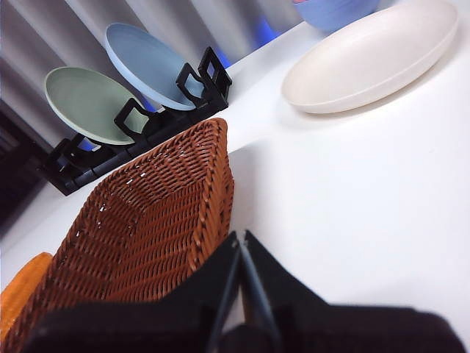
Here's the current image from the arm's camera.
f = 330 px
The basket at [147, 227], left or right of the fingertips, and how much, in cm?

10.4 cm left

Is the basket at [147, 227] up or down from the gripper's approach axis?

down

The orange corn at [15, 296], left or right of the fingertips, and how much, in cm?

24.7 cm left

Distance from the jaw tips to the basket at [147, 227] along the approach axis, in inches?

8.3 in

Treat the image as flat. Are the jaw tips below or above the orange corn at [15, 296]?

above

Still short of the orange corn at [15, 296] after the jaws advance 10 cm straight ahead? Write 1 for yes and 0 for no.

1

